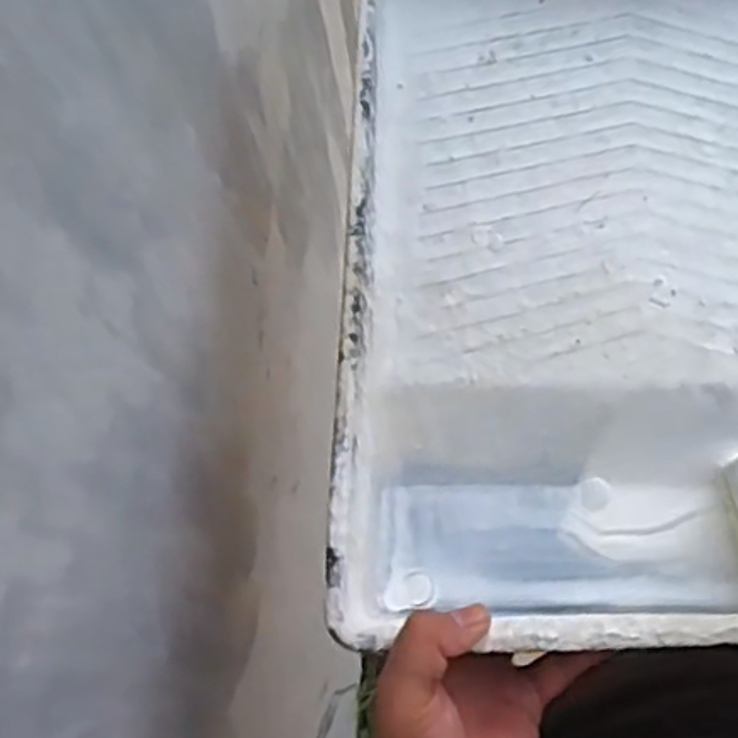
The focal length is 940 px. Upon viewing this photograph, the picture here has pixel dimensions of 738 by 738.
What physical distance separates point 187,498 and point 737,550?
0.868 ft

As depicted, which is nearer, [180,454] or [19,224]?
[19,224]

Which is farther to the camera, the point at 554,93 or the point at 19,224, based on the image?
the point at 554,93

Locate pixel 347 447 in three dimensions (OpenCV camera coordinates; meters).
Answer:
(-0.007, 0.032, 0.400)

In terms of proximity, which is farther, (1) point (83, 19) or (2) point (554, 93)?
(2) point (554, 93)

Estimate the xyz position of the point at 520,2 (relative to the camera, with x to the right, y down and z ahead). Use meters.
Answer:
(0.080, -0.192, 0.483)

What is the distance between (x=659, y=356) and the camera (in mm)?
442

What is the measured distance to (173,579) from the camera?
44.9cm

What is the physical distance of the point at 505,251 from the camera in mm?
458

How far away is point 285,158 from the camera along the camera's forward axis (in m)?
0.638

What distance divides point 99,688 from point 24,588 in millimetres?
81

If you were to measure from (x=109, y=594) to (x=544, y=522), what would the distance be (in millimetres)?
199

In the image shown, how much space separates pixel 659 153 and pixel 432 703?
0.288 m

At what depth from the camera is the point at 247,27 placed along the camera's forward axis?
52.6 cm

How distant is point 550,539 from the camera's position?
0.454 metres

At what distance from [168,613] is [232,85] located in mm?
267

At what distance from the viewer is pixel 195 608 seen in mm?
485

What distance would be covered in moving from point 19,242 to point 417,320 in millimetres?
202

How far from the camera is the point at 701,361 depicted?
43.9 centimetres

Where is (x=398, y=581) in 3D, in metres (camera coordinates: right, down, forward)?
(0.016, 0.101, 0.457)

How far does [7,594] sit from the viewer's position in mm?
298

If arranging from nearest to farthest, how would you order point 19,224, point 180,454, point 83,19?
point 19,224 → point 83,19 → point 180,454

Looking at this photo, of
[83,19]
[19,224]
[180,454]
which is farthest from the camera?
[180,454]
